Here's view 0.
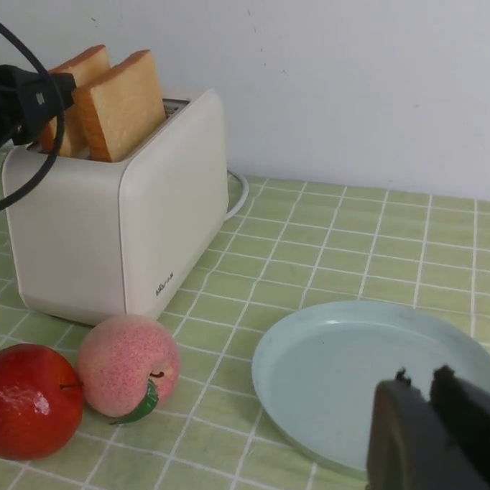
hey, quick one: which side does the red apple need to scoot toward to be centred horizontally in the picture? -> right
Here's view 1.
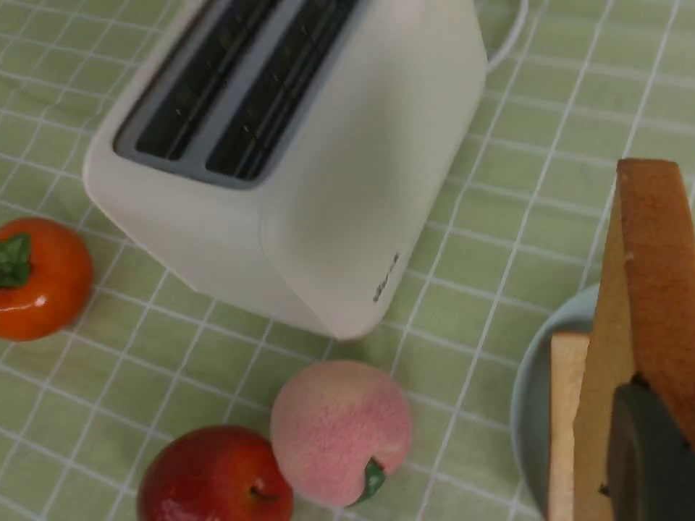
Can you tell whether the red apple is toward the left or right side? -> left
